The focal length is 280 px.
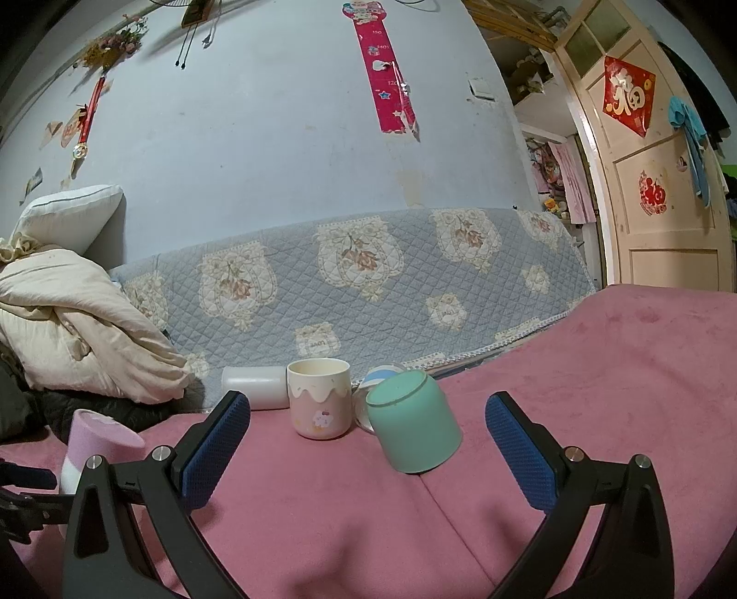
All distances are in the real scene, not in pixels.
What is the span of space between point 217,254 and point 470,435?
63.1cm

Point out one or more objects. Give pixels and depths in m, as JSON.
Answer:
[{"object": "quilted blue cover", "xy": [369, 277], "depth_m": 0.626}, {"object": "cream-and-pink cup", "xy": [319, 399], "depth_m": 0.323}, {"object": "mint green cup", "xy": [415, 429], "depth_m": 0.260}]

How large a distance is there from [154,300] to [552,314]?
1.017 meters

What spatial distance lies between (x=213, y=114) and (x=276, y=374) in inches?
31.51

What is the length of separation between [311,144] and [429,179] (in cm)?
35.3

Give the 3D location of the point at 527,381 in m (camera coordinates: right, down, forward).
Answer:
(0.242, 0.107, 0.373)

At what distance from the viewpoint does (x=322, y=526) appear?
0.599 feet

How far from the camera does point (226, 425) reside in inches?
3.40

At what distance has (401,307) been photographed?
2.030ft

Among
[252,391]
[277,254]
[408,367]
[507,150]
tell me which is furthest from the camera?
[507,150]

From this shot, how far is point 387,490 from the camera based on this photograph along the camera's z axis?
0.235 metres

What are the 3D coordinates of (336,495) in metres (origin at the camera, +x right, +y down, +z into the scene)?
(-0.031, 0.176, 0.228)

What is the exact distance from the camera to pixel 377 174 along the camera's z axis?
0.722 meters

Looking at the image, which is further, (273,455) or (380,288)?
(380,288)

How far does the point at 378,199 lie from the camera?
729mm

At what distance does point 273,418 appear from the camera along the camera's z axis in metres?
0.399

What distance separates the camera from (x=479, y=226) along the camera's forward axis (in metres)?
0.694

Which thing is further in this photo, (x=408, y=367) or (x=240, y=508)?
(x=408, y=367)
